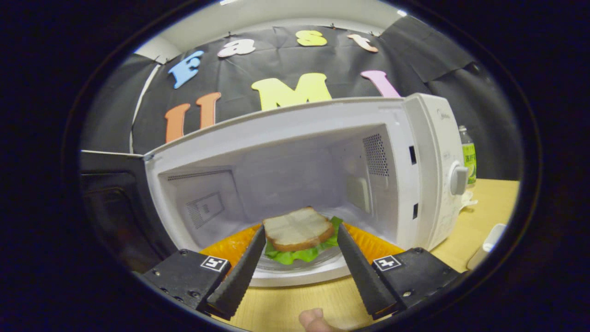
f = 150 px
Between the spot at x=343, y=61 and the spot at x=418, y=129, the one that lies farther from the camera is the spot at x=343, y=61.
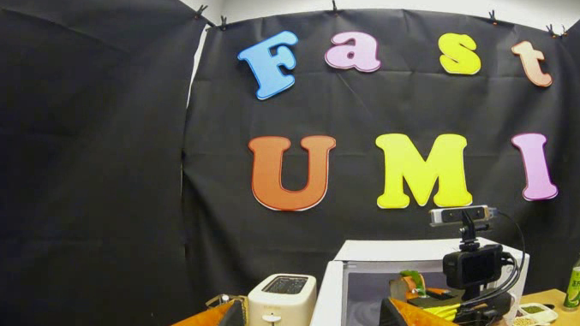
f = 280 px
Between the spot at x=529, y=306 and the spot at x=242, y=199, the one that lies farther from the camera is the spot at x=242, y=199.
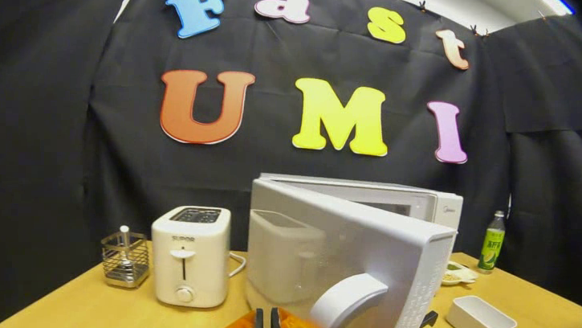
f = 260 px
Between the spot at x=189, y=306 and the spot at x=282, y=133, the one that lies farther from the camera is the spot at x=282, y=133.
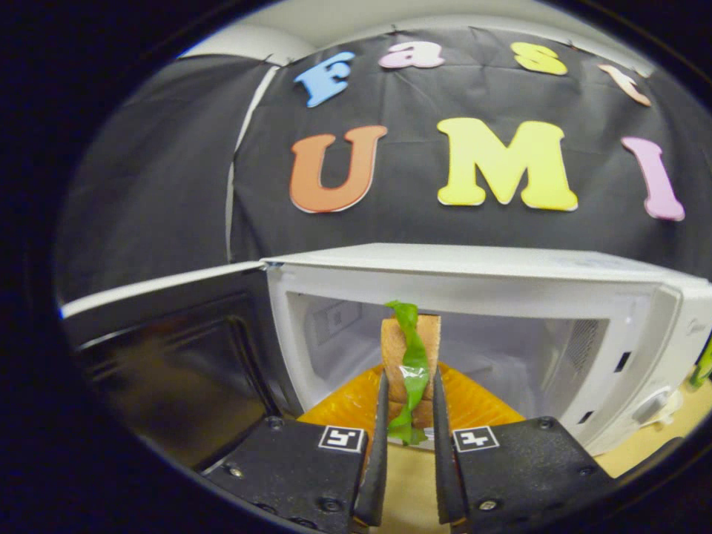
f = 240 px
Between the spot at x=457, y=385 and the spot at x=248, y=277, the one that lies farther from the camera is the spot at x=248, y=277.
